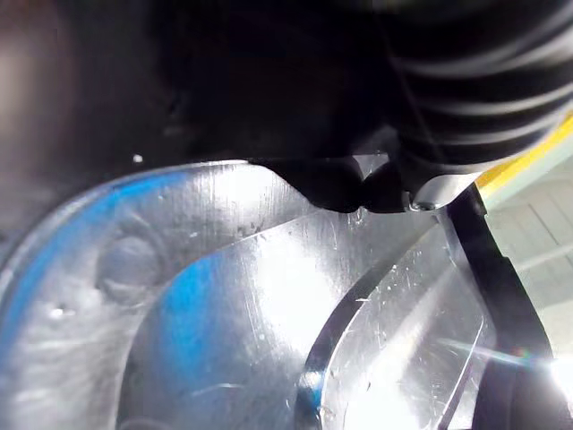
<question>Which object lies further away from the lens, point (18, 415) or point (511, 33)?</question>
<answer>Point (18, 415) is farther.</answer>
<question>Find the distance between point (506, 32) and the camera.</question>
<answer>Maybe 11.4 cm.</answer>
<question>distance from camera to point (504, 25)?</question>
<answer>Estimated at 11.2 cm.</answer>
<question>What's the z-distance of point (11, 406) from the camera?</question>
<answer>Point (11, 406) sits about 13.2 cm away.</answer>
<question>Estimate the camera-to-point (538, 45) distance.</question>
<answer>11.8 cm.</answer>
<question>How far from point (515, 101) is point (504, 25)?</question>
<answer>About 4.1 cm.</answer>
